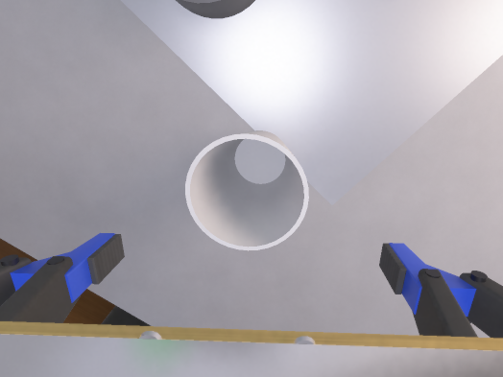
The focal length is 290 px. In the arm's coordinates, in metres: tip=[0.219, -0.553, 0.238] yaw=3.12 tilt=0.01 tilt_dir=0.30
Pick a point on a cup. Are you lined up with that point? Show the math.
Cup: pixel (247, 191)
Going straight down, the gripper lands at: (271, 158)
Offset right in the image ≈ -0.021 m
Offset up in the image ≈ -0.027 m
Image right, in the arm's axes = (cos(yaw), sin(yaw)) = (cos(3.12), sin(3.12)) = (-1.000, 0.022)
Image up, in the arm's axes = (-sin(yaw), cos(yaw)) = (-0.022, -1.000)
Move = offset right × image right + offset up × image up = -0.021 × (-1.000, 0.022) + (-0.027) × (-0.022, -1.000) = (0.022, 0.027) m
Goal = tip + move = (0.219, -0.553) + (0.022, 0.027) = (0.241, -0.526) m
Distance to move = √(0.022² + 0.027²) = 0.035 m
Lined up (within 0.02 m)? 0.035 ≥ 0.02, so no
